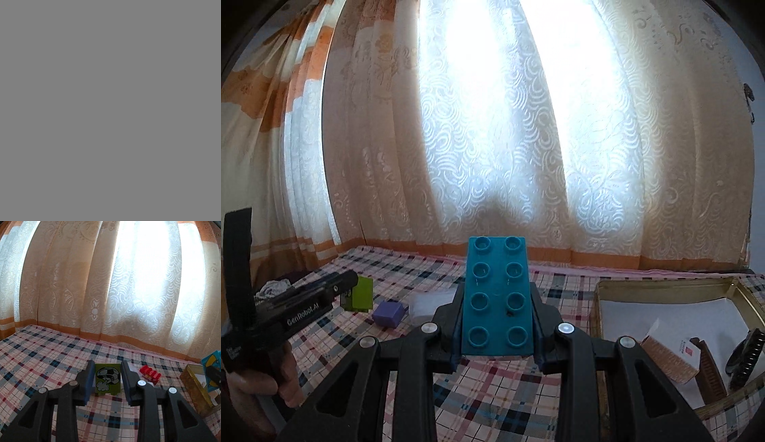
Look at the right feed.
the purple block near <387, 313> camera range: 0.252 meters.
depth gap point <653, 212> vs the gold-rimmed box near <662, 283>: 0.075 meters.
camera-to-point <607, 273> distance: 0.341 meters.
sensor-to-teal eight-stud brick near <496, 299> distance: 0.092 meters.
